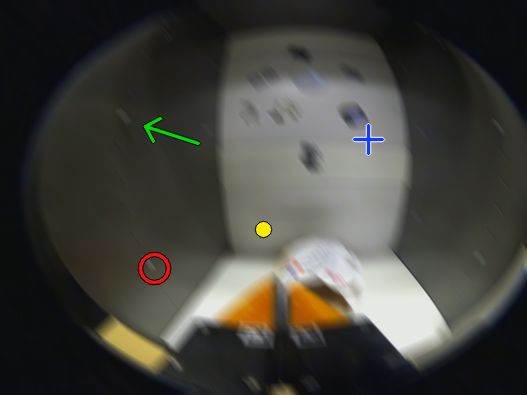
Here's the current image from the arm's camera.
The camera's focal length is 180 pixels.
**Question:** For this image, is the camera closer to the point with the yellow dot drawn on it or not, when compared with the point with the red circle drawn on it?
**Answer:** no

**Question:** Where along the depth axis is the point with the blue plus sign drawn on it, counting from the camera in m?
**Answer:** 0.258

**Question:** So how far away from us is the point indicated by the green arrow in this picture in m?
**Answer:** 0.144

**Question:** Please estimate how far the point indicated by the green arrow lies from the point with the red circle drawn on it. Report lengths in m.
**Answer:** 0.170

